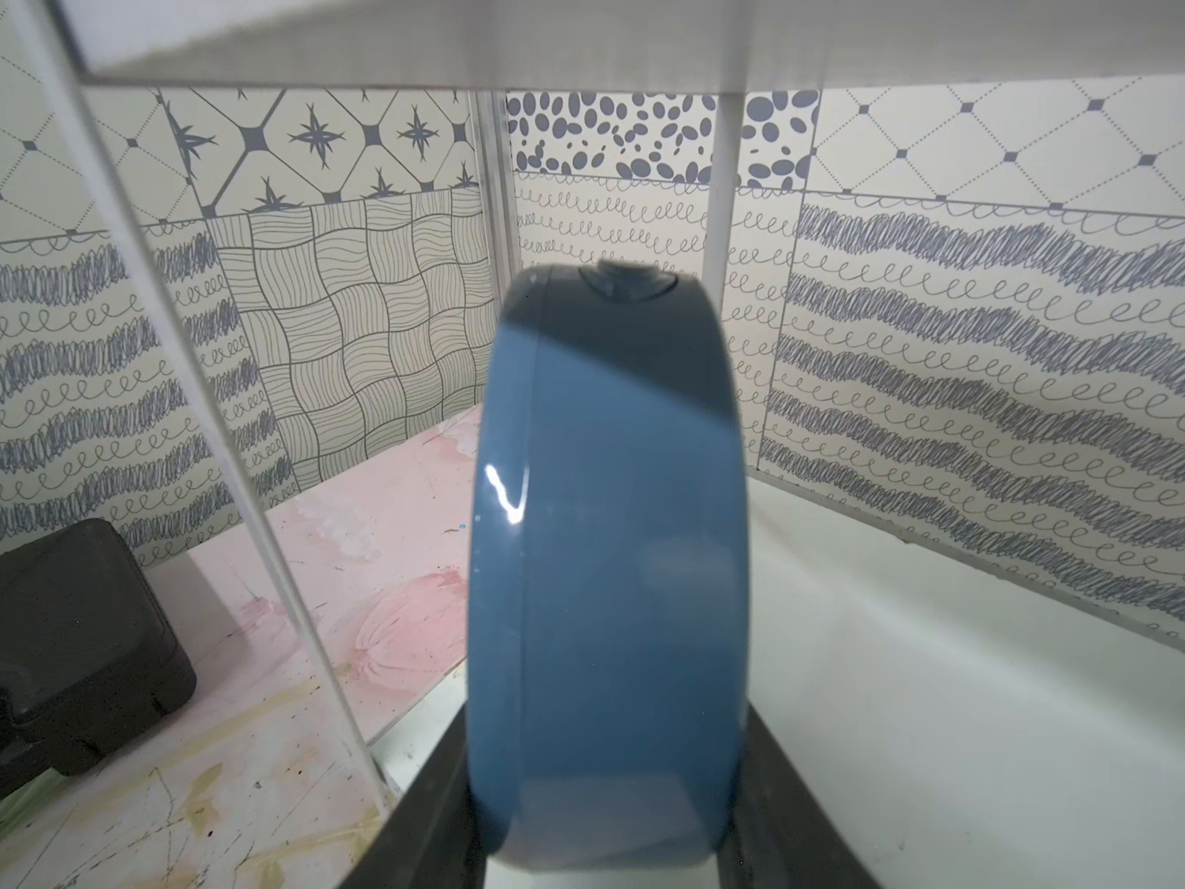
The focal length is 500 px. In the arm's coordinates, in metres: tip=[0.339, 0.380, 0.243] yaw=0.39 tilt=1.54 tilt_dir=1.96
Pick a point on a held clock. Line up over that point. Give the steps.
Held clock: pixel (615, 539)
Going straight down, the gripper lands at: (597, 719)
Gap right in the picture ~ 0.002 m
Gap up in the picture ~ -0.008 m, after correcting for the viewing angle (in raw pixels, the point is above the landing spot)
Picture right, in the arm's axes = (cos(yaw), sin(yaw)) = (cos(0.39), sin(0.39)) = (0.925, 0.380)
Picture up, in the arm's axes = (-sin(yaw), cos(yaw)) = (-0.380, 0.925)
Move = gap right * picture right + gap up * picture up = 0.002 * (0.925, 0.380) + (-0.008) * (-0.380, 0.925) = (0.005, -0.007) m
New position = tip + move = (0.339, 0.380) + (0.005, -0.007) = (0.344, 0.373) m
Length of the move = sqrt(0.005**2 + (-0.007)**2) = 0.009 m
Lined up to begin with (within 0.02 m)? 0.009 < 0.02, so yes
